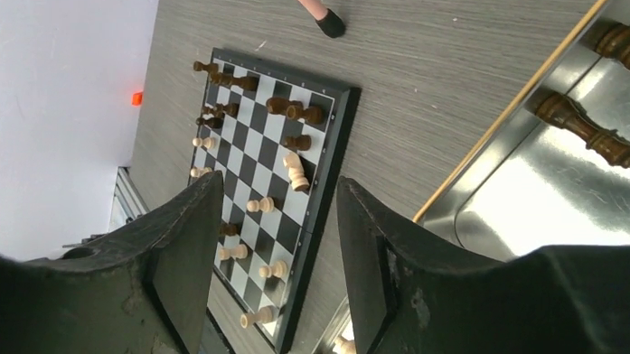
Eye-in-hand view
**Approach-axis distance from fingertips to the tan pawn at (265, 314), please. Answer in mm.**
Something like 35 millimeters.

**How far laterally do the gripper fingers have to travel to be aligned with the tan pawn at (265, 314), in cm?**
That's 1.8 centimeters left.

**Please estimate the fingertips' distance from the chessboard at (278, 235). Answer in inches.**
About 10.7 inches from the chessboard at (278, 235).

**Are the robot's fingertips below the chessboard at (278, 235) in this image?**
No.

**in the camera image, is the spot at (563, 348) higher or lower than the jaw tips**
In the camera image, the spot at (563, 348) appears lower than the jaw tips.

